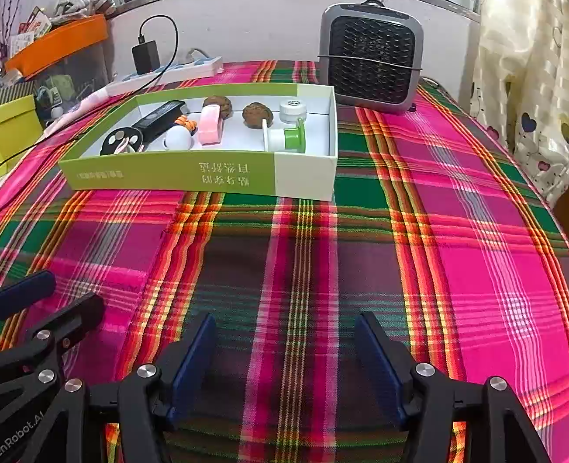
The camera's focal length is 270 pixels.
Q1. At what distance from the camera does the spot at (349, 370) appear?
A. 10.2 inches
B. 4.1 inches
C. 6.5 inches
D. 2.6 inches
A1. B. 4.1 inches

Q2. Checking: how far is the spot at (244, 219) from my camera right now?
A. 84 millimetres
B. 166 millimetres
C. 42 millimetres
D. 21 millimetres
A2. B. 166 millimetres

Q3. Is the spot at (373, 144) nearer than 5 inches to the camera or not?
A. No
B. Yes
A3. A. No

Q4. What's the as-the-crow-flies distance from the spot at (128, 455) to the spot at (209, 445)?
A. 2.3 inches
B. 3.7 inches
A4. A. 2.3 inches

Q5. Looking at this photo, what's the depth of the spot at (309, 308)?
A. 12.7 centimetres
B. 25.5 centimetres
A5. A. 12.7 centimetres

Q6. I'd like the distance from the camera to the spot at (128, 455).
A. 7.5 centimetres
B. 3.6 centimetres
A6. B. 3.6 centimetres

